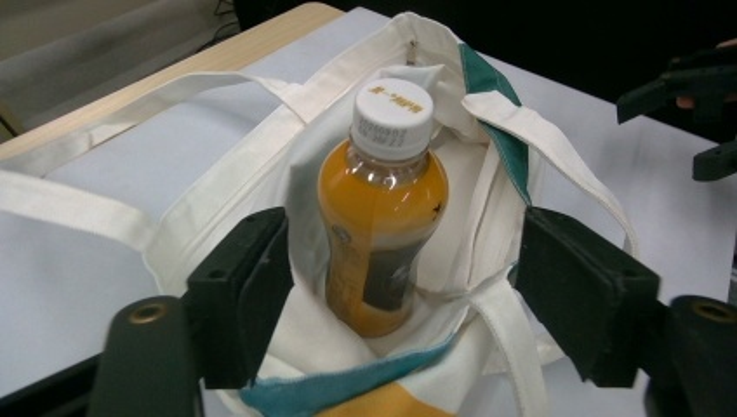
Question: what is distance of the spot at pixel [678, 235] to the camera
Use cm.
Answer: About 32.0 cm from the camera.

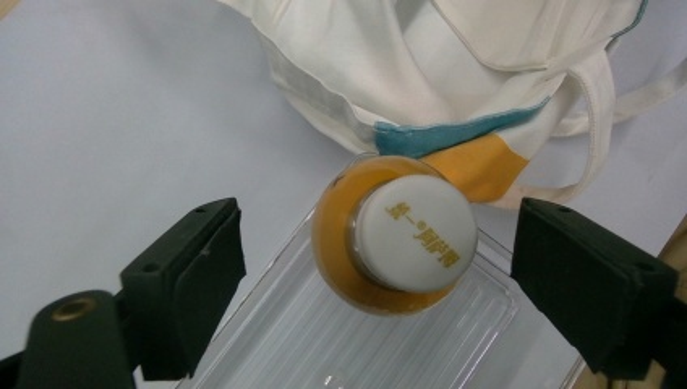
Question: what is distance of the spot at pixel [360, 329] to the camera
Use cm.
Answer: About 24.7 cm from the camera.

